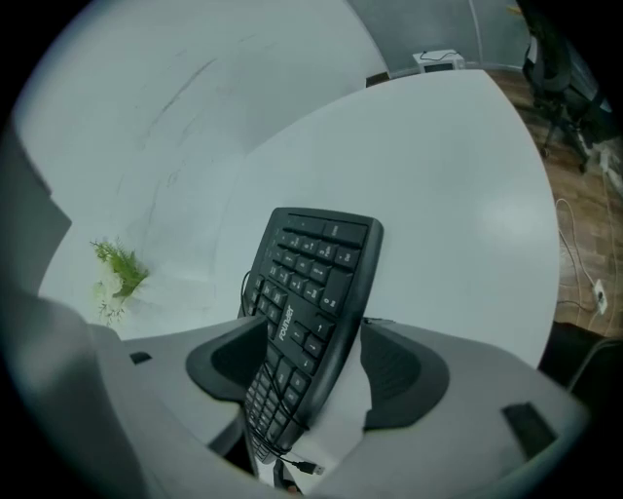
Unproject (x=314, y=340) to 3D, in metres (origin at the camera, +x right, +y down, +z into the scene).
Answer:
(0.002, 0.080, 0.114)

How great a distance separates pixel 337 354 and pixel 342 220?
115mm

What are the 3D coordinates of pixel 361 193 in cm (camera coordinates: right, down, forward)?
(5.4, -6.0, 15.1)

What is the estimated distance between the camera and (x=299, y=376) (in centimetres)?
11.0

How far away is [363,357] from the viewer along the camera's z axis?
0.264 ft

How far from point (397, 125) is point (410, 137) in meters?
0.032

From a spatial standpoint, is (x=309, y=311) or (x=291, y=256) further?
(x=291, y=256)

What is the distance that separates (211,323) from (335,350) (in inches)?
16.62

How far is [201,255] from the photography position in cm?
38.5

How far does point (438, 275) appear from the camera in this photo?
0.092m

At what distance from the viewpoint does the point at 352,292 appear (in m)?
0.109

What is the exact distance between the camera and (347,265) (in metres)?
0.117

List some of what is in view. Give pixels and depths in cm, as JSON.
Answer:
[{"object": "keyboard", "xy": [311, 274], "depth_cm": 13.4}]

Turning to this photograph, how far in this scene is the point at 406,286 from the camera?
10.6 cm

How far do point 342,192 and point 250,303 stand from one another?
0.184m

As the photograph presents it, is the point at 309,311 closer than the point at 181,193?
Yes

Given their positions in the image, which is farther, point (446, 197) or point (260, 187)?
point (260, 187)

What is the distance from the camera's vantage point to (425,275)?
98 mm
